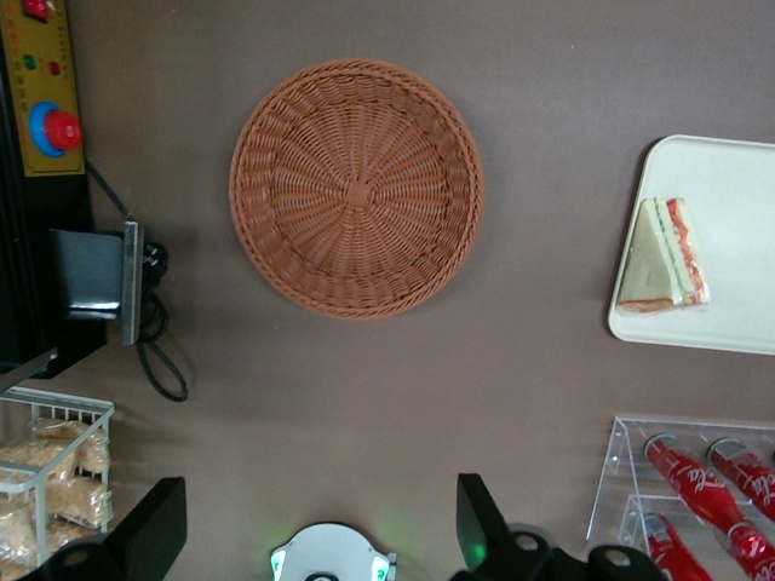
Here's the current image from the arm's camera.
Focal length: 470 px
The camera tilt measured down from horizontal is 74°.
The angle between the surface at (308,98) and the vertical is 41°.
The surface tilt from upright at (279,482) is 90°.
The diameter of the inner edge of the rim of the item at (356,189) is 0.273 m.
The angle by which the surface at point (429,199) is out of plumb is 82°.
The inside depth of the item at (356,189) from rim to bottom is 0.046 m.
